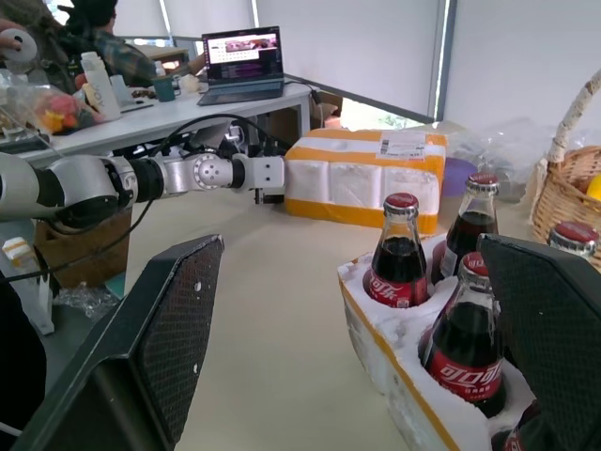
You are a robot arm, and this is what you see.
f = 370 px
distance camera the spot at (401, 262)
approximately 0.302 m
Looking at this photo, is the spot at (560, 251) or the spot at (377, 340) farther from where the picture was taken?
the spot at (377, 340)
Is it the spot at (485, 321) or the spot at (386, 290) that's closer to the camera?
the spot at (485, 321)
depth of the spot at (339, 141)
approximately 0.618 m
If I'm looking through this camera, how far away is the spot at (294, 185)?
approximately 0.585 m
